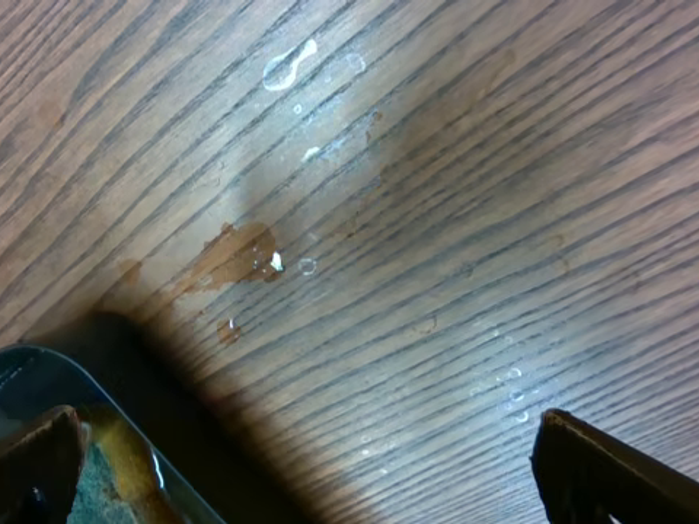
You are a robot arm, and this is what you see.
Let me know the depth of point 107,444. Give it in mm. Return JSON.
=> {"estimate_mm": 180}
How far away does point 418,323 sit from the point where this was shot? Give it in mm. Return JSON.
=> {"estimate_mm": 183}
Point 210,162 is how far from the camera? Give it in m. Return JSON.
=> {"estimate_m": 0.168}
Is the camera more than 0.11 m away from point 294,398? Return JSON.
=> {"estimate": true}
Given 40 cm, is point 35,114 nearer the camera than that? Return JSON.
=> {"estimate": true}
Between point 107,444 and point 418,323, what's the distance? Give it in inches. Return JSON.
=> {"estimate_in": 5.2}
